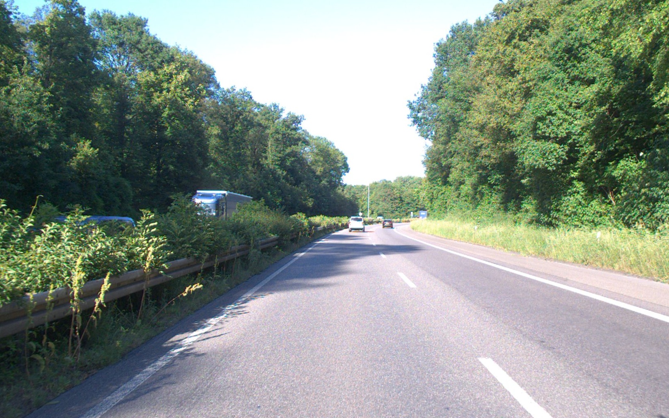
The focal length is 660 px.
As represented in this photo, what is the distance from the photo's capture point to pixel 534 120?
3129 cm

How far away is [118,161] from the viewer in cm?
6718

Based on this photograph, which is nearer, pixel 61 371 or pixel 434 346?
pixel 61 371

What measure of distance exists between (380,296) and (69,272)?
7049 mm

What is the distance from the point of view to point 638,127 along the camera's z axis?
26.3 m

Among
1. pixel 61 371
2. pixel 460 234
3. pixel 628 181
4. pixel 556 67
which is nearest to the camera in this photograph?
pixel 61 371

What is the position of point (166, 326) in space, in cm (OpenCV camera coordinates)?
(-240, 160, 955)

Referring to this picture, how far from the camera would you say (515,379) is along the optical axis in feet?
21.2

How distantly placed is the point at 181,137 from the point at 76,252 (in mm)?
63058

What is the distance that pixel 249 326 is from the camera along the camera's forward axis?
952 centimetres

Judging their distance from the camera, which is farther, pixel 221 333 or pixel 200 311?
pixel 200 311

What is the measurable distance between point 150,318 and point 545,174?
1166 inches

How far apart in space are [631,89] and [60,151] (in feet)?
105

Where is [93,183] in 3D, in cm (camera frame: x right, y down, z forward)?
(-1813, -183, 5089)

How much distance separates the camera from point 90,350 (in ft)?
24.9

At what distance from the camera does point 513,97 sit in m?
37.4

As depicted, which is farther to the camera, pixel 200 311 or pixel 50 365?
pixel 200 311

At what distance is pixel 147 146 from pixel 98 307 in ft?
225

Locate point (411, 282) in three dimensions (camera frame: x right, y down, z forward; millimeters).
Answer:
(1899, 1717, 16158)

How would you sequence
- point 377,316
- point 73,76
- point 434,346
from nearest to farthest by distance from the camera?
point 434,346 < point 377,316 < point 73,76

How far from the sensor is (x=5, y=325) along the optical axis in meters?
5.89

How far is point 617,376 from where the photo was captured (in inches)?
255

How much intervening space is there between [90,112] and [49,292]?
52999mm
